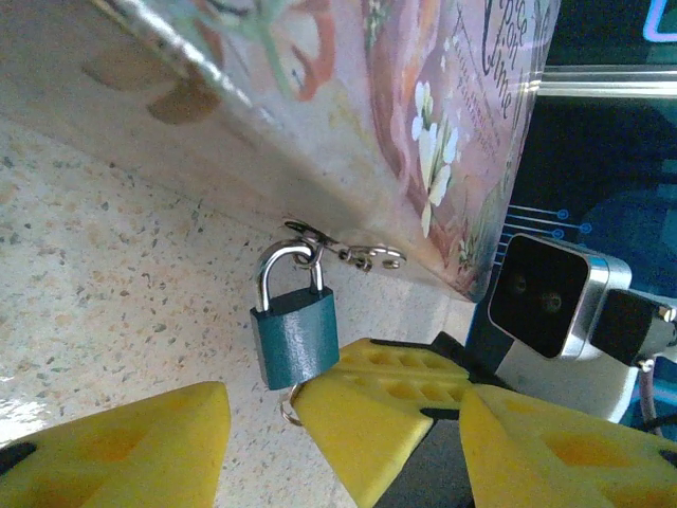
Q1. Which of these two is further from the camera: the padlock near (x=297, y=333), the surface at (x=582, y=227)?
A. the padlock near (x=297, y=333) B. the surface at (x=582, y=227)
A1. B

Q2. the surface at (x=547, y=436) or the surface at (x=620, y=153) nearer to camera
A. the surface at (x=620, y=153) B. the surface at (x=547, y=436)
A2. B

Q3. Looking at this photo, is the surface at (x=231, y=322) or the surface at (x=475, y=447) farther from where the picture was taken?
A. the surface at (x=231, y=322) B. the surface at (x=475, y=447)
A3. A

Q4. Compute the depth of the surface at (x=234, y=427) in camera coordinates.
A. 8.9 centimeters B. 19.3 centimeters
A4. B

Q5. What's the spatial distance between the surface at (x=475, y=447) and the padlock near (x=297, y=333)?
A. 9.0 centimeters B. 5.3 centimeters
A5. B

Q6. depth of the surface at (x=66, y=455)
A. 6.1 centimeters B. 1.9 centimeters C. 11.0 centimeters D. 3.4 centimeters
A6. A

